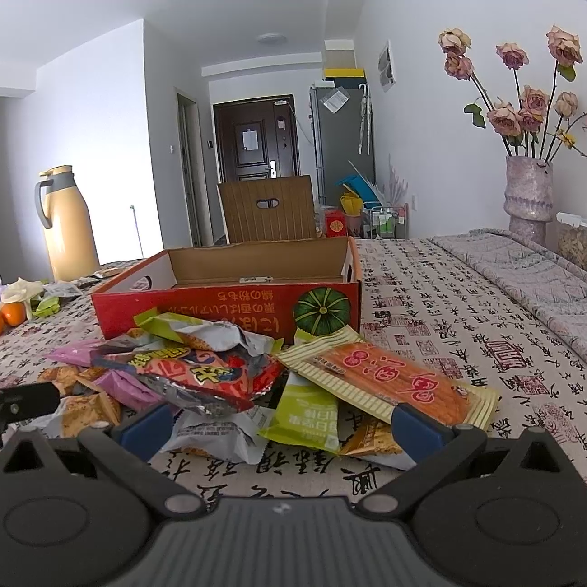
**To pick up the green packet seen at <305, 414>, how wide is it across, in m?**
0.046 m

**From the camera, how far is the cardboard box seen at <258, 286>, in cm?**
33.3 cm

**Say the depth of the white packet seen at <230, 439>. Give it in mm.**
210 mm

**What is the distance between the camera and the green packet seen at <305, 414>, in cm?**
22.4 cm

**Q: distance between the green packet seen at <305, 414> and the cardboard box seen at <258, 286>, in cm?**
15.3 cm

